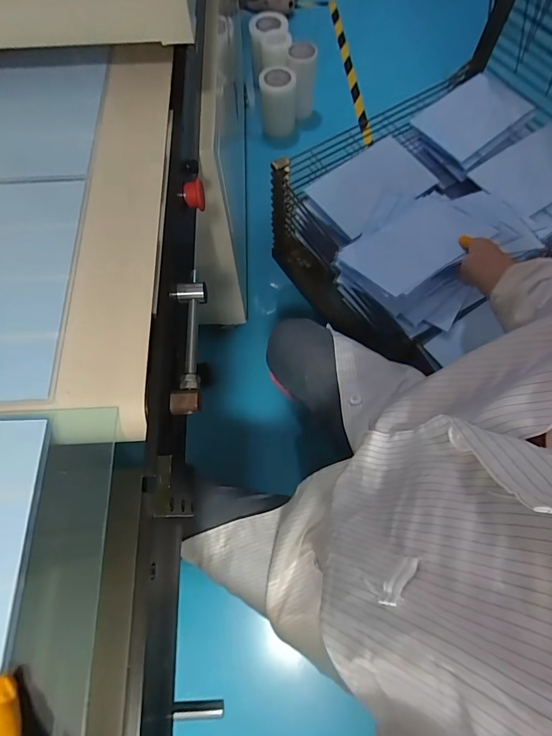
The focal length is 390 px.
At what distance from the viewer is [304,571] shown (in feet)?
1.56

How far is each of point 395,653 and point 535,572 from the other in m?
0.08

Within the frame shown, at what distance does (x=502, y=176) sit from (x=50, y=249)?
0.99m

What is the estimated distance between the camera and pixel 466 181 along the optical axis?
97.4cm

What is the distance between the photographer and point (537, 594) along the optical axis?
165 millimetres

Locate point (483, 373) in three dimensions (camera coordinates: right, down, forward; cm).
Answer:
(16.0, 0.4, 29.8)

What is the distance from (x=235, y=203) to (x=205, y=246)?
3.490ft

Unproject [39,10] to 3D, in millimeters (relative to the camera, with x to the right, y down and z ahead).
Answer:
(-267, -403, 436)

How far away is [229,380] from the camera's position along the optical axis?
1221mm

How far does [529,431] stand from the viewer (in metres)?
0.20

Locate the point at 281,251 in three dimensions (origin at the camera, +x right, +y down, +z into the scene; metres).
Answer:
(0.015, -0.355, 1.181)

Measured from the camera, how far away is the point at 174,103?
23.66 inches

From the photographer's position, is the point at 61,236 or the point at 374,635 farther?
the point at 61,236

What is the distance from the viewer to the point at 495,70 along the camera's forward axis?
3.473ft

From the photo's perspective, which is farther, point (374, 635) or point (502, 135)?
point (502, 135)

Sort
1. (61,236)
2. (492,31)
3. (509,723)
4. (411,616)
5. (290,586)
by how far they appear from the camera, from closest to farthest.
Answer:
1. (509,723)
2. (411,616)
3. (61,236)
4. (290,586)
5. (492,31)

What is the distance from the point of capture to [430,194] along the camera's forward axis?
891 millimetres

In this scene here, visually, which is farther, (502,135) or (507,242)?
(502,135)

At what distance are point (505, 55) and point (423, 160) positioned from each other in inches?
14.55

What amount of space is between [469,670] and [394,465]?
0.16 meters

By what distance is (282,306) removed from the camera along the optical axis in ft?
4.37

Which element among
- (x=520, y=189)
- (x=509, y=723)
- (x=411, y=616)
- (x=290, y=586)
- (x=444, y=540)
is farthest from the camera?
(x=520, y=189)

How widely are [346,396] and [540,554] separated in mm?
400
